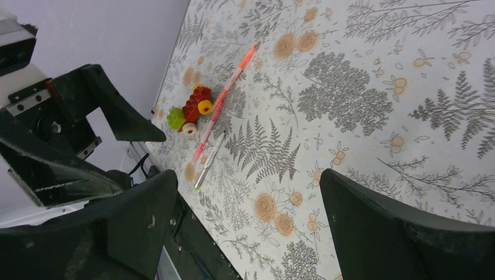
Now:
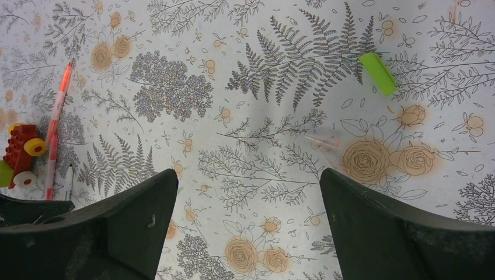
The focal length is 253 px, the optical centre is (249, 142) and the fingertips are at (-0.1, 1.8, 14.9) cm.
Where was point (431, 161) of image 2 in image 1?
out of view
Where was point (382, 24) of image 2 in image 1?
out of view
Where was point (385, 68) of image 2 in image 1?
out of view
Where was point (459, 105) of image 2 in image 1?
out of view
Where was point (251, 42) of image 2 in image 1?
[470, 72]
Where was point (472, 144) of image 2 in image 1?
out of view
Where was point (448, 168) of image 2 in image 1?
out of view
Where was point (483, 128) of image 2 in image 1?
out of view
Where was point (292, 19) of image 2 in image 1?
out of view
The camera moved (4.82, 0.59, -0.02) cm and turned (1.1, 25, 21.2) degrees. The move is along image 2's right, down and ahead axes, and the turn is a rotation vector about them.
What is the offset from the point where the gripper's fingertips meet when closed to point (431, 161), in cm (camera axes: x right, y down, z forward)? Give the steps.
Same point in image 1: out of view, so can't triangulate
Depth by eye ≈ 21.7 cm
Right of the camera = (x - centre x) × depth / focal length = (431 - 249) × 21.7 / 253 = 15.6 cm
Down from the camera = (y - centre y) × depth / focal length = (161 - 142) × 21.7 / 253 = 1.6 cm
Offset = (right, down, depth) - fingertips = (15.6, 1.6, 21.7) - (-0.1, 1.8, 14.9) = (15.7, -0.2, 6.8) cm
Between the fingers? no
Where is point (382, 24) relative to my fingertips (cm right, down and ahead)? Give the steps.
Same point in image 1: out of view, so can't triangulate
Depth by eye ≈ 22.4 cm
Right of the camera ≈ 11.9 cm
Down from the camera ≈ -10.6 cm
Offset = (right, down, depth) - fingertips = (11.9, -10.6, 22.4) - (-0.1, 1.8, 14.9) = (12.0, -12.4, 7.5) cm
Between the fingers? no
